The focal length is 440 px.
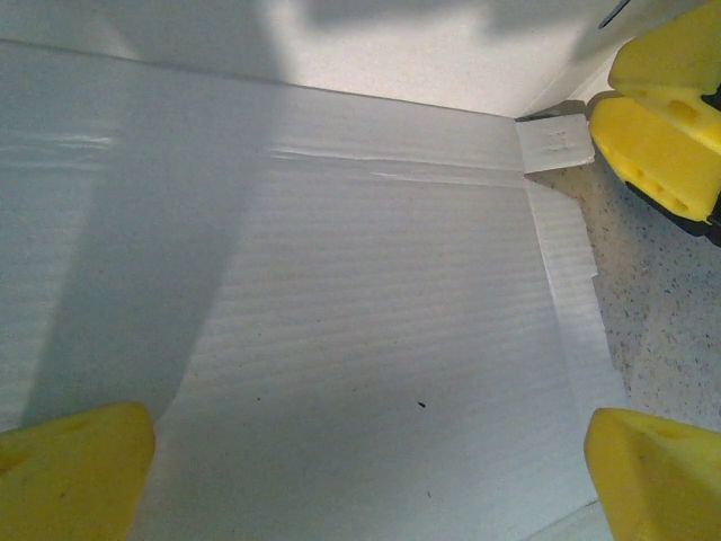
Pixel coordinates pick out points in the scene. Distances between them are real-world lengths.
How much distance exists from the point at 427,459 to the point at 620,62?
14.9 cm

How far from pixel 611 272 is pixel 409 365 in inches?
4.87

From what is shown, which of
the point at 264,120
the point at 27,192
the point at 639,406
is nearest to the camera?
the point at 27,192

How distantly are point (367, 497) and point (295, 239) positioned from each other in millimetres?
75

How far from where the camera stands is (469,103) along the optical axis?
0.573 ft

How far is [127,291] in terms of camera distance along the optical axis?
0.104 metres

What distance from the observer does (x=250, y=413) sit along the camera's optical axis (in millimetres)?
110

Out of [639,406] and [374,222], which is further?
[639,406]

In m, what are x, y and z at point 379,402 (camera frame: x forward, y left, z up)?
(0.128, -0.005, -0.039)

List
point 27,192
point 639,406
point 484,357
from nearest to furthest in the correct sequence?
point 27,192
point 484,357
point 639,406

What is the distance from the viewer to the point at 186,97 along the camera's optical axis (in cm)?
12.2

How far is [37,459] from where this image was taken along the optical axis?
0.068m

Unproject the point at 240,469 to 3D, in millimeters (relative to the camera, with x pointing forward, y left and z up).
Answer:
(106, 29, -49)

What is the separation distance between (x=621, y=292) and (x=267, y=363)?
0.558ft

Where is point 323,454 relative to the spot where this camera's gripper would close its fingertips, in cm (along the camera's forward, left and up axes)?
(2.4, 1.1, -1.5)

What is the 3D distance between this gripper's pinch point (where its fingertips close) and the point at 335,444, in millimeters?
30

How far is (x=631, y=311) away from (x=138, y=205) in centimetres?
20.7

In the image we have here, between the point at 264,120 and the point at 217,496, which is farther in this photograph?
the point at 264,120

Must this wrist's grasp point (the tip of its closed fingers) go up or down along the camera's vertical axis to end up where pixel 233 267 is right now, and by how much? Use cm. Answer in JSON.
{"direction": "up", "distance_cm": 3.5}

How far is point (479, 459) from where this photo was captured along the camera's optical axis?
0.141 meters

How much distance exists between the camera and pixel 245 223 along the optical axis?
4.78 inches

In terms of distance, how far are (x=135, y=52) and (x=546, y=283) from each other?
0.162 meters

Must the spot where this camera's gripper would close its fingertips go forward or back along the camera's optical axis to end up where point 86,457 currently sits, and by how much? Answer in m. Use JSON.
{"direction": "back", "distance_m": 0.019}

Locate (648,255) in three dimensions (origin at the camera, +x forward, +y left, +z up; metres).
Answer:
(0.221, -0.147, 0.007)

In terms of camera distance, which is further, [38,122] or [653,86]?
[653,86]

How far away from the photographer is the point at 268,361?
0.116m

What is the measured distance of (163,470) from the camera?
3.87 inches
